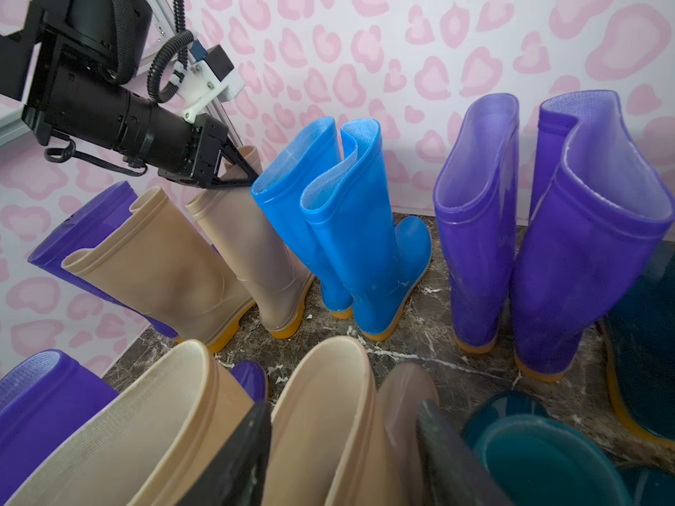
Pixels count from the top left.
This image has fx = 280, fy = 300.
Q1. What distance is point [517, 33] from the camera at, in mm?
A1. Depth: 376 mm.

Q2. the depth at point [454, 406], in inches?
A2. That's 14 in.

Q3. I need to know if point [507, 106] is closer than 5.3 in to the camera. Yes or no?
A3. no

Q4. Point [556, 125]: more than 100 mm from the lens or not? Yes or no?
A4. yes

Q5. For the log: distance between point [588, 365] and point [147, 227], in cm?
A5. roughly 59 cm

